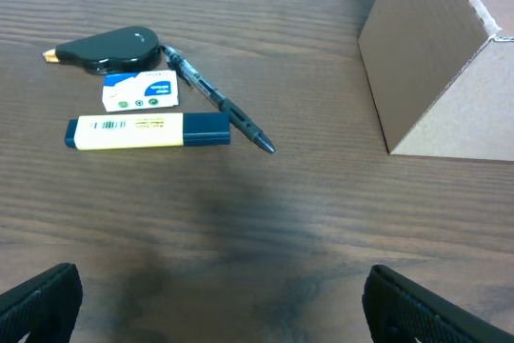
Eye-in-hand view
**In order to align with the highlighter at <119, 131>, should the arm translate left or right?
A: right
B: left**
B: left

**How far must you still advance to be level with the dark pen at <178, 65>?
A: 377 millimeters
B: 109 millimeters
C: 202 millimeters
D: 702 millimeters**
C: 202 millimeters

**Determine the left-right offset of the dark pen from the fingertips.
A: left: 35 millimeters
B: right: 35 millimeters**
A: left: 35 millimeters

**Tell me the gap between the fingertips and the black tape dispenser.
A: 441 millimeters
B: 223 millimeters
C: 158 millimeters
D: 313 millimeters**
B: 223 millimeters

**Relative to the gripper, is the blue-and-white eraser at <136, 90> on the left?
A: No
B: Yes**
B: Yes

**Find the distance between the blue-and-white eraser at <136, 90> and the camera.
A: 117 millimeters
B: 233 millimeters
C: 58 millimeters**
B: 233 millimeters

**camera image wise should i go up or down to be aiming at the dark pen
A: down
B: up**
B: up

